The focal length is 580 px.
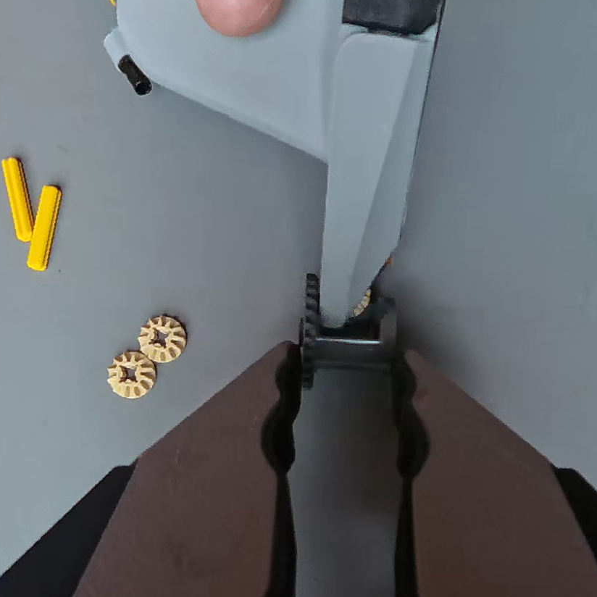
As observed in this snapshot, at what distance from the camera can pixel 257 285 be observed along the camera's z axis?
16.9 centimetres

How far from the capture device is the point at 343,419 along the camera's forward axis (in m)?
0.156

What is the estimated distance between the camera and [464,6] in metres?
0.186

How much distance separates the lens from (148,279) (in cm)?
17.2

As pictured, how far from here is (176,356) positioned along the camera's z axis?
164 mm

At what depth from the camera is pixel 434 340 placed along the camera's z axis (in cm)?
16.0
